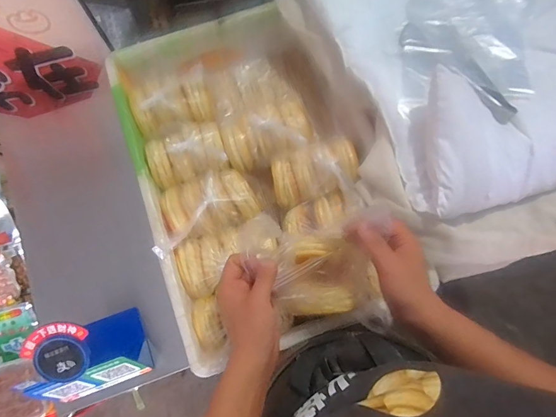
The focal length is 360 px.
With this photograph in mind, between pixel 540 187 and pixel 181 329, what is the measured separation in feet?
1.976

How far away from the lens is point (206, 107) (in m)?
0.696

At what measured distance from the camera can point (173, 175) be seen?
654mm

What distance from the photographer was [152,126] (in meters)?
0.681

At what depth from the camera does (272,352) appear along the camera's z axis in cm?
41.8

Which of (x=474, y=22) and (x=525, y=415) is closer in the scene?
(x=525, y=415)

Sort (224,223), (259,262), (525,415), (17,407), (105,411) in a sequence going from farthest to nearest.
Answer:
1. (105,411)
2. (17,407)
3. (224,223)
4. (259,262)
5. (525,415)

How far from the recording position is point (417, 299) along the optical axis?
16.60 inches

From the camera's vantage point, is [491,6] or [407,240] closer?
[407,240]

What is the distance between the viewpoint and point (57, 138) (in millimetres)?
1036

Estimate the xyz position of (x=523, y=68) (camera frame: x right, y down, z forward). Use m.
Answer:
(0.393, -0.224, 0.594)

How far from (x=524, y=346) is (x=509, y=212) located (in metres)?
1.154

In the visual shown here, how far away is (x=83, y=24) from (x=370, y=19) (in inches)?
22.98

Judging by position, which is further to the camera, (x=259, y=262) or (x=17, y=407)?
(x=17, y=407)

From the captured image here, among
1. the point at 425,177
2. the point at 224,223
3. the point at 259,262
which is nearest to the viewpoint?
the point at 259,262

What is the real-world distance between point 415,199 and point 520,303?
49.04 inches

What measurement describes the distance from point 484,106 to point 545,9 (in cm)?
26.8

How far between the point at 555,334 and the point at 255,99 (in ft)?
4.972

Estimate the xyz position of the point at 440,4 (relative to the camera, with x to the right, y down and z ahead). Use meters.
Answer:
(0.298, -0.375, 0.676)

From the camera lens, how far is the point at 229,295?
433mm

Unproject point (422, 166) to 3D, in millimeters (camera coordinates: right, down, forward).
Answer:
(215, -63, 548)

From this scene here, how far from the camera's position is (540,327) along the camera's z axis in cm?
145.8

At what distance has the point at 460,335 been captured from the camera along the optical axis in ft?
1.332
